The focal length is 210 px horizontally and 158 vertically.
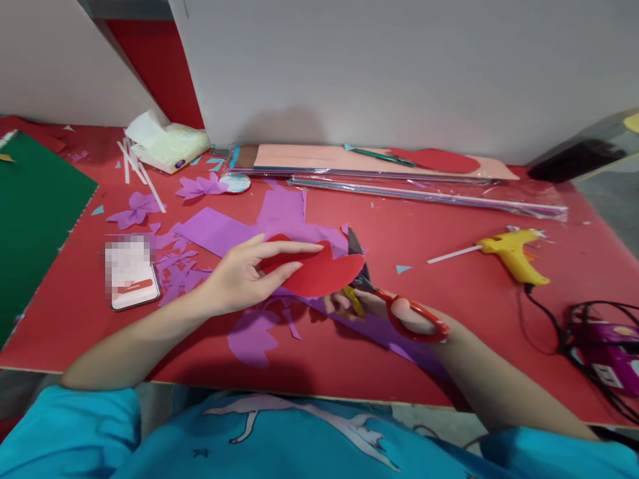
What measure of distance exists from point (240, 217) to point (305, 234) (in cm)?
23.5

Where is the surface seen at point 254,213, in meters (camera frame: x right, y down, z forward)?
(-0.125, -0.066, 0.389)

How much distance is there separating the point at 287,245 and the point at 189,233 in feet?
0.852

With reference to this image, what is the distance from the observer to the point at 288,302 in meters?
0.318

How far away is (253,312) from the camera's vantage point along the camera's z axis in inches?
11.82

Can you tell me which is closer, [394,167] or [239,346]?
[239,346]

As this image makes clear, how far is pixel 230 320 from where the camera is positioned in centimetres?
28.9

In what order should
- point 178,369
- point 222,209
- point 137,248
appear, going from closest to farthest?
point 178,369, point 137,248, point 222,209

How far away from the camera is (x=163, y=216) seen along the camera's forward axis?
342 millimetres

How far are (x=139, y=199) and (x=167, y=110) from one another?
11.04 inches

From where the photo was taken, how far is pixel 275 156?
1.398 ft

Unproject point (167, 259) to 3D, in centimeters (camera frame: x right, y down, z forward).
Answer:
(-25.4, 4.6, 30.6)

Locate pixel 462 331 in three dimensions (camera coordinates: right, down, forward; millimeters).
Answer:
(150, 133, 275)

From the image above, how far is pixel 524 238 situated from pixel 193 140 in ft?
2.178

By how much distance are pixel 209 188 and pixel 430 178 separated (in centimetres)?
43.4

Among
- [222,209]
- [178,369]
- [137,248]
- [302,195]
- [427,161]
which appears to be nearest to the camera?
[178,369]

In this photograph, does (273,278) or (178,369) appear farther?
(178,369)

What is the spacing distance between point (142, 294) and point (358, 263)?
1.034 feet

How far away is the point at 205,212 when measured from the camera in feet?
1.197

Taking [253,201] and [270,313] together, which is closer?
[270,313]

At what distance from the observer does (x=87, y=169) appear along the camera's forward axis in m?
0.360

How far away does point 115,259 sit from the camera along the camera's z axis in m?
0.289

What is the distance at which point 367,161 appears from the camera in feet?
1.479
